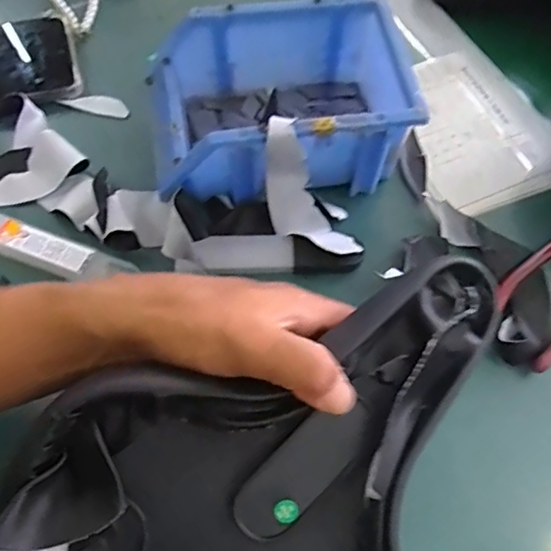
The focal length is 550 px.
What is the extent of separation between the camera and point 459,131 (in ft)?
1.465

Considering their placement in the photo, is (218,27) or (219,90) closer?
(218,27)

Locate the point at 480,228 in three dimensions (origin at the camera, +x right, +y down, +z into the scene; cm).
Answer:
(14.6, -3.3, 39.2)

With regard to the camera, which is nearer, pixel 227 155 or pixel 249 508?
pixel 249 508

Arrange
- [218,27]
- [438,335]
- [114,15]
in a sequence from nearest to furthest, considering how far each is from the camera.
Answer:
[438,335]
[218,27]
[114,15]

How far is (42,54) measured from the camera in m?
0.459

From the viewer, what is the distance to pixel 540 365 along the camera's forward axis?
346 mm

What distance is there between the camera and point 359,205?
0.414 m

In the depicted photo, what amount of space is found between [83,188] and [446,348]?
278 mm

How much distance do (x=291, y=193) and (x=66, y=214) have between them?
0.516ft

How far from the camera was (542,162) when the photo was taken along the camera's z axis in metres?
0.435

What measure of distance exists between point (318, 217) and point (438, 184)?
101 millimetres

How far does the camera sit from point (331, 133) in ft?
1.153

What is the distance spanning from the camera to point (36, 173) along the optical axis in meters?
0.408

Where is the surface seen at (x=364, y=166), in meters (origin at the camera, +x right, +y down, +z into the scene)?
(0.063, -0.077, 0.391)

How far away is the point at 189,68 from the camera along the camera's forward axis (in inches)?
16.61

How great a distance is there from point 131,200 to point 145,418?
0.670ft

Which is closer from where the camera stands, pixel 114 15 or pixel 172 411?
pixel 172 411

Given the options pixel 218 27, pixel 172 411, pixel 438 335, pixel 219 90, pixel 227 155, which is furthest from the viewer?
pixel 219 90

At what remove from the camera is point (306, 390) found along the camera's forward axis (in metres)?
0.213

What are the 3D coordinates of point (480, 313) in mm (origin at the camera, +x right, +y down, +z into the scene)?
(96, 18, 257)

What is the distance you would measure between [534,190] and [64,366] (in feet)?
1.180

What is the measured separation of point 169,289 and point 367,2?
0.931 ft
